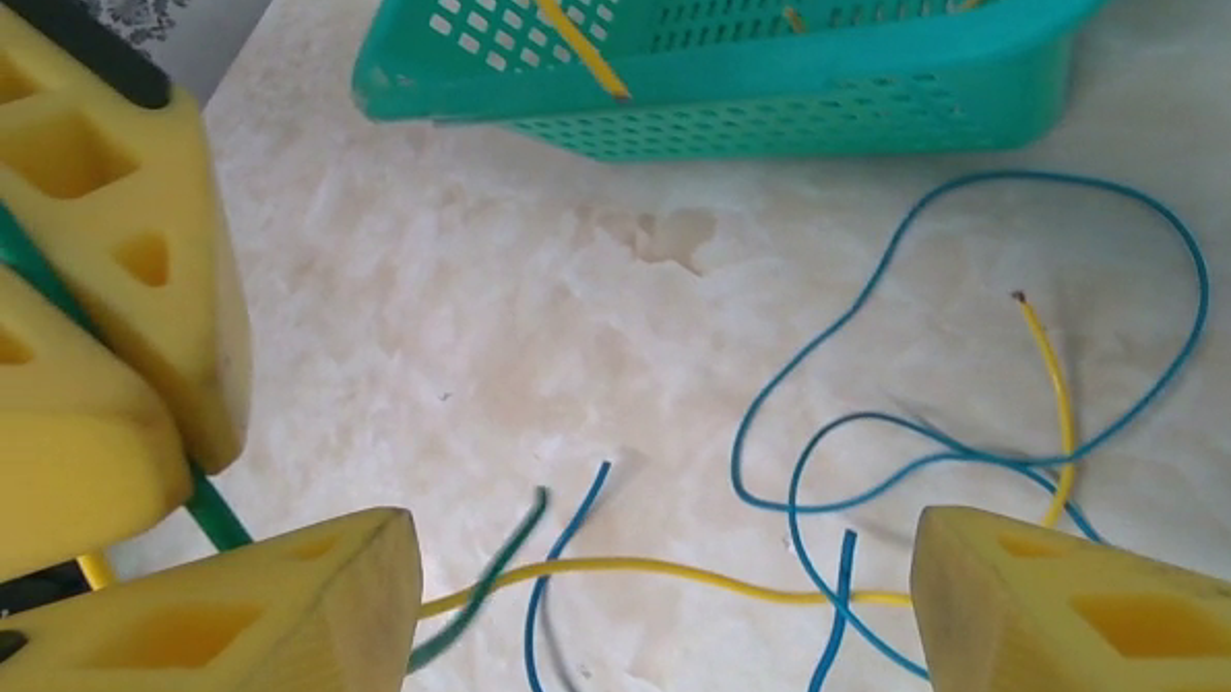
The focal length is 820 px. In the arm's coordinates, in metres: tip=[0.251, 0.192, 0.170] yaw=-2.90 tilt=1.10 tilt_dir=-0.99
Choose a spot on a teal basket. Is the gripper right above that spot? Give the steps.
Teal basket: at (893, 71)
Where the gripper would land: (999, 648)
Error right in the image ≈ 0.024 m (measured in the arm's xy plane; from this camera angle, the point appears left of the landing spot)
Error up in the image ≈ 0.103 m
Image right, in the arm's axes = (cos(yaw), sin(yaw)) = (cos(-2.90), sin(-2.90)) = (-0.971, -0.239)
Image up, in the arm's axes = (-sin(yaw), cos(yaw)) = (0.239, -0.971)
Move = error right · image right + error up · image up = 0.024 · (-0.971, -0.239) + 0.103 · (0.239, -0.971) = (0.001, -0.106) m
New position = tip + move = (0.251, 0.192) + (0.001, -0.106) = (0.252, 0.086) m
Distance to move = √(0.001² + (-0.106)²) = 0.106 m
Lined up (within 0.02 m)? 0.106 ≥ 0.02, so no
